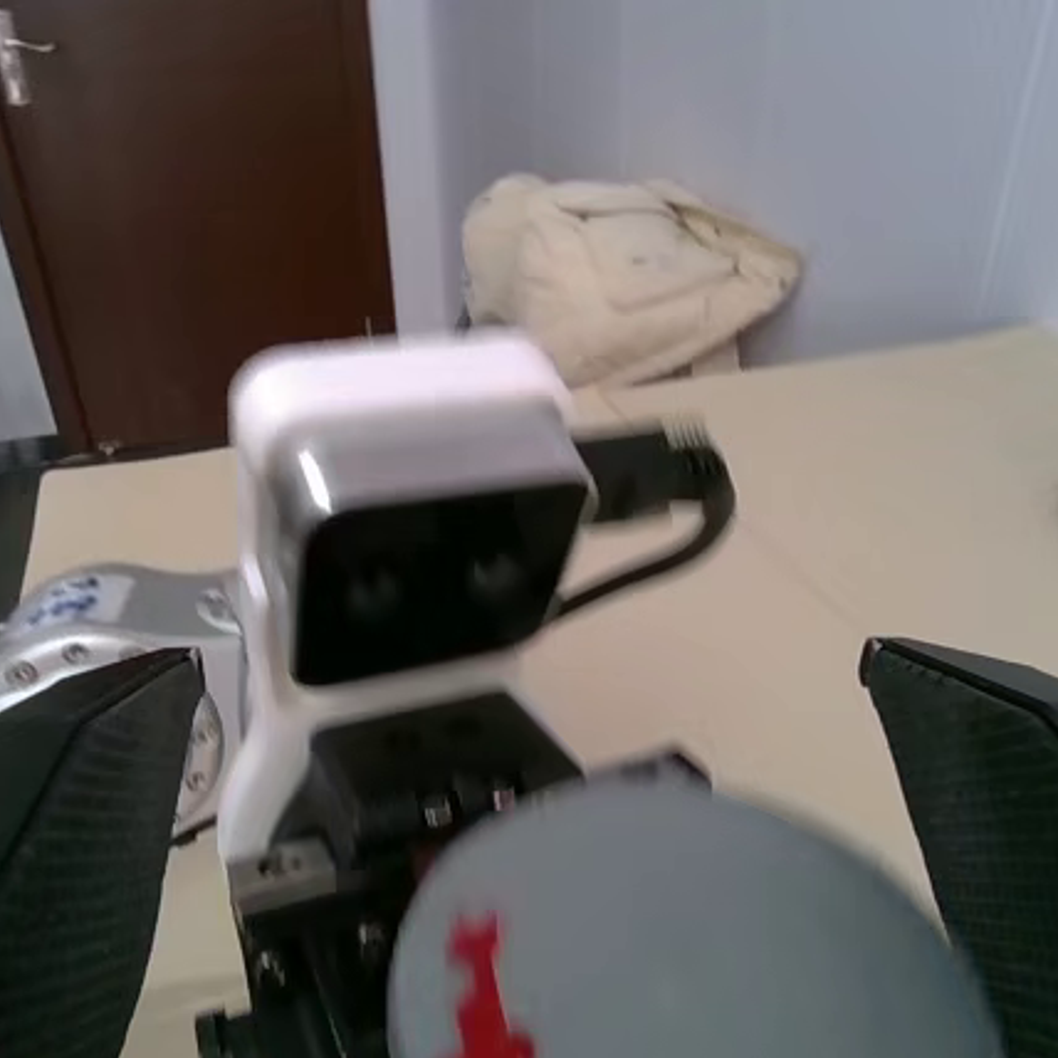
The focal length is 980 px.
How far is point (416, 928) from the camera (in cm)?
7.8
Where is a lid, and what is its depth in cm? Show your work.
Pixel: (685, 992)
Edges: (391, 969), (967, 969)
Span in the image = 967 - 391 = 576 px
Physical span ≈ 4.5 cm
Depth = focal length × physical span / span in the image = 980 × 4.5 / 576 = 7.7 cm
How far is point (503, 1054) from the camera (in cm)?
6.8
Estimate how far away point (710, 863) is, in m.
0.081
